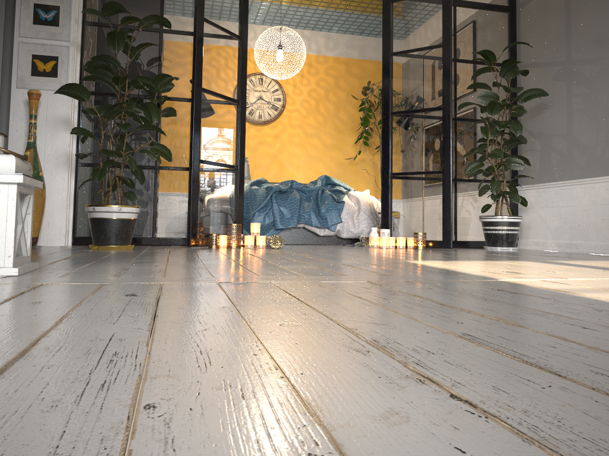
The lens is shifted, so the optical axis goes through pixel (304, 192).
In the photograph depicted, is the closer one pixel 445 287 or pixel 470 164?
pixel 445 287

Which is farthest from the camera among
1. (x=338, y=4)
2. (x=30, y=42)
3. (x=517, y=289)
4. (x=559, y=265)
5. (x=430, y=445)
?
(x=338, y=4)

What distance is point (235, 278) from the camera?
169 centimetres

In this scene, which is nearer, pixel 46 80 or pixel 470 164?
pixel 46 80

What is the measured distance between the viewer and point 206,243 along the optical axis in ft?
13.2

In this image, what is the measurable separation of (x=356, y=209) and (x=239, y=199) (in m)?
1.30

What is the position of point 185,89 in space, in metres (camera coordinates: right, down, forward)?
(-0.99, -0.86, 4.40)

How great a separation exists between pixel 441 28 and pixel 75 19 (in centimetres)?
302

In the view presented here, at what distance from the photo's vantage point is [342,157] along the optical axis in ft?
24.6

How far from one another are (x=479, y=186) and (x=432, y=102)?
88 centimetres

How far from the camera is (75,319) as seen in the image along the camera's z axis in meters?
0.94

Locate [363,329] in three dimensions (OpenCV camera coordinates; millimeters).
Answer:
(98, 229, 878)

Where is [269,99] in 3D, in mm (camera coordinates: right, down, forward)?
(-487, -1278, 7247)

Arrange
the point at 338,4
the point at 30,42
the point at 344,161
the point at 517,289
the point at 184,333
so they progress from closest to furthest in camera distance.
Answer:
the point at 184,333
the point at 517,289
the point at 30,42
the point at 338,4
the point at 344,161

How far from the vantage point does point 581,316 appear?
106 cm

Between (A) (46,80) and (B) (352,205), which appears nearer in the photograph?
(A) (46,80)

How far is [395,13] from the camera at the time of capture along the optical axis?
190 inches

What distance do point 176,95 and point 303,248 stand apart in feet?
5.40

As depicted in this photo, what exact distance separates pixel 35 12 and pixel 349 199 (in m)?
3.22

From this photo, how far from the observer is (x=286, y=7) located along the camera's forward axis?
264 inches

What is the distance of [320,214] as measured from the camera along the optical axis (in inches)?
197

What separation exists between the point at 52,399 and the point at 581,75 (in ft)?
15.5

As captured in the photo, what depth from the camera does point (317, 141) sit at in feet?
24.3
